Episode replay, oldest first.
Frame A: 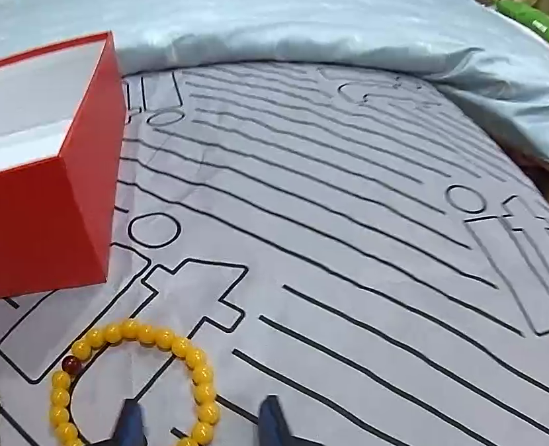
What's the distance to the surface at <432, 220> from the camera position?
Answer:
About 21.0 centimeters.
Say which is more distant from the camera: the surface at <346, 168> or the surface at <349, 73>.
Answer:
That would be the surface at <349, 73>.
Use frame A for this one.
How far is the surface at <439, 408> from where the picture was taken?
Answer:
13.3 centimeters or so.
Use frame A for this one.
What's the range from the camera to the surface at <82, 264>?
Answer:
I'd estimate 15.6 centimeters.
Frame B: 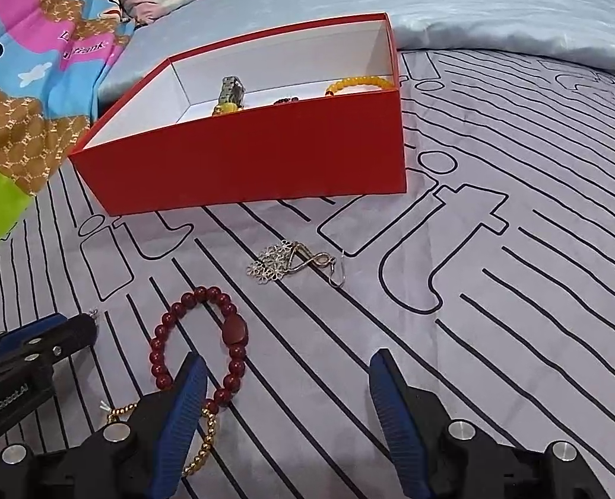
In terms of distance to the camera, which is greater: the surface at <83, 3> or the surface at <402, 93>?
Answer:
The surface at <83, 3>, I'd say.
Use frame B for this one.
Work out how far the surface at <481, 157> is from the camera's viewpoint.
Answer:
The depth is 21.7 centimeters.
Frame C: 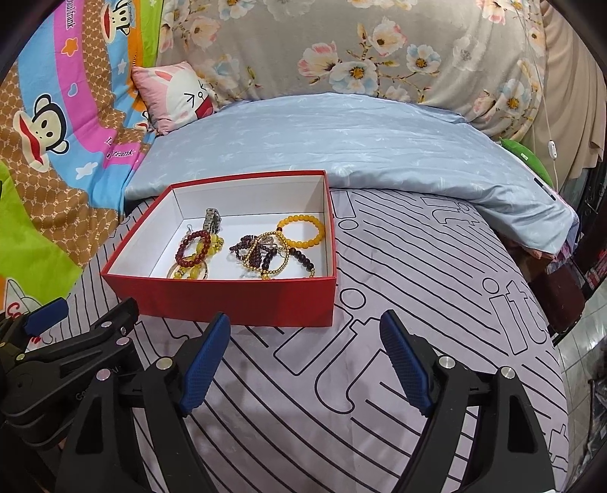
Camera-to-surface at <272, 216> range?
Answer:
32.8 centimeters.
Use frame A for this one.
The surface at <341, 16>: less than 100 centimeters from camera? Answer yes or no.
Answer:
yes
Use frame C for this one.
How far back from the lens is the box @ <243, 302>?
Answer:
That's 17.7 centimeters.
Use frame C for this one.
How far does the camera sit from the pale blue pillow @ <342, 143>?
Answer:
About 45.7 centimeters from the camera.
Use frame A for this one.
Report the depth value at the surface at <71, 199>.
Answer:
It's 13.5 centimeters away.
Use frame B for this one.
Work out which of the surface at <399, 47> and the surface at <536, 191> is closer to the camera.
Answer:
The surface at <536, 191>, by the look of it.
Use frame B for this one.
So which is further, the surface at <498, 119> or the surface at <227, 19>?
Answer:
The surface at <227, 19>.
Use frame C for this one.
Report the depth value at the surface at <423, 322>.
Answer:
19.7 centimeters or so.
